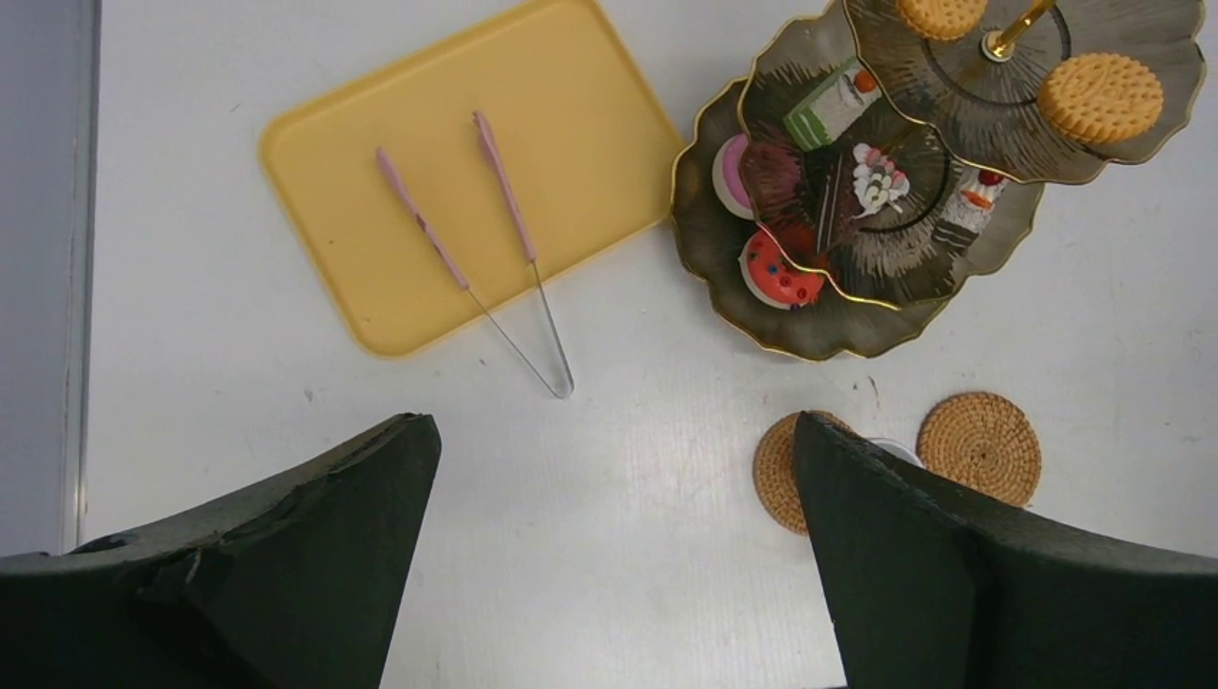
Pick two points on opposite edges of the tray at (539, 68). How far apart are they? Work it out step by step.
Real span ≈ 30.9 cm
Edge pixels: (309, 253), (642, 77)
Apparent span = √((642 − 309)² + (253 − 77)²) = 377 px
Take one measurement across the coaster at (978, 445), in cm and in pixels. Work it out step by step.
Real span ≈ 10.7 cm
Edge pixels: (926, 417), (1040, 465)
Apparent span = √((1040 − 926)² + (465 − 417)²) = 124 px
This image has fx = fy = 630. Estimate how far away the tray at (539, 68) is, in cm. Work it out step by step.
Depth = focal length × real span / apparent span = 630 × 30.9 / 377 = 51.6 cm
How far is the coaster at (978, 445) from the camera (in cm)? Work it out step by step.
Depth = focal length × real span / apparent span = 630 × 10.7 / 124 = 54.4 cm
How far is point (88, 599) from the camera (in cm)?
5.3
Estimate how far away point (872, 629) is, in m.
0.102
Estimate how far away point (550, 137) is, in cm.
51.6
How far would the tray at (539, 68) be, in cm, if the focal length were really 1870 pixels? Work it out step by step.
Depth = focal length × real span / apparent span = 1870 × 30.9 / 377 = 153.3 cm
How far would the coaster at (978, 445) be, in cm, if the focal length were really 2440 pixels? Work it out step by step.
Depth = focal length × real span / apparent span = 2440 × 10.7 / 124 = 210.5 cm
